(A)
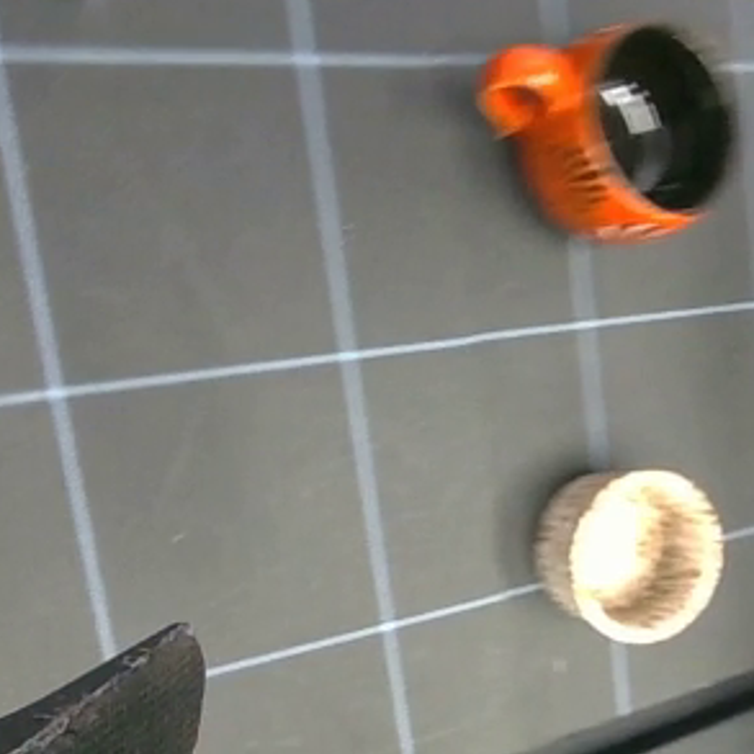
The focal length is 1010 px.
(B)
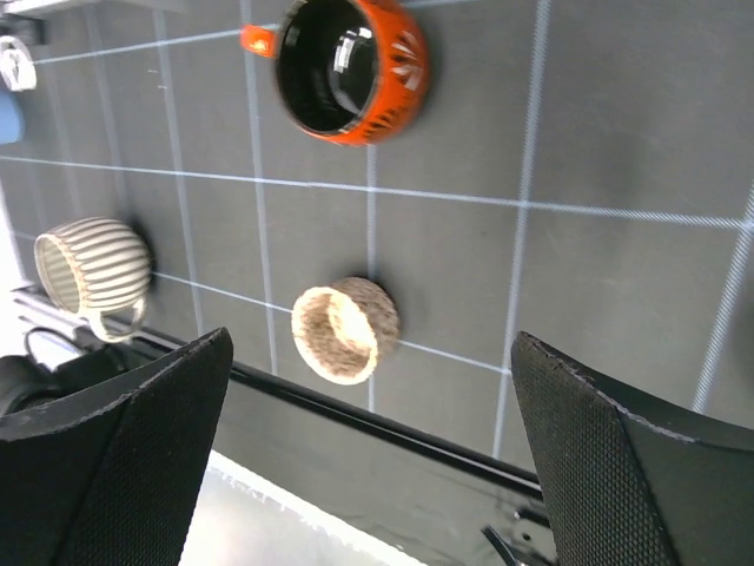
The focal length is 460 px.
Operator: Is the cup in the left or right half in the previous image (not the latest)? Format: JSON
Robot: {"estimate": "right"}
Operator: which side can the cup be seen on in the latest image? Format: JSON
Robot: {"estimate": "left"}
